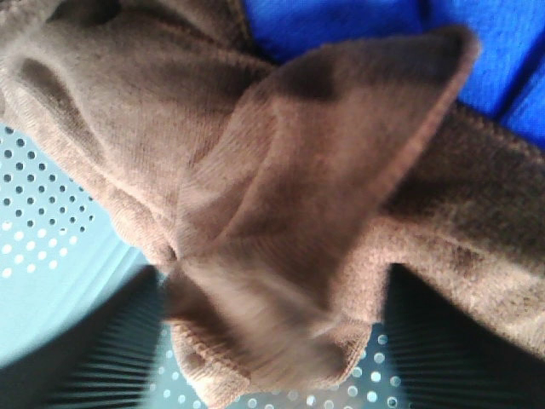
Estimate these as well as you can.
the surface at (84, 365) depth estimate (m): 0.075
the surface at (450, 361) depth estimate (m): 0.084
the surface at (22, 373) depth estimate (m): 0.067
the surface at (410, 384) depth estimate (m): 0.104
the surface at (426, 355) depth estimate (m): 0.095
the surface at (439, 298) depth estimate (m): 0.097
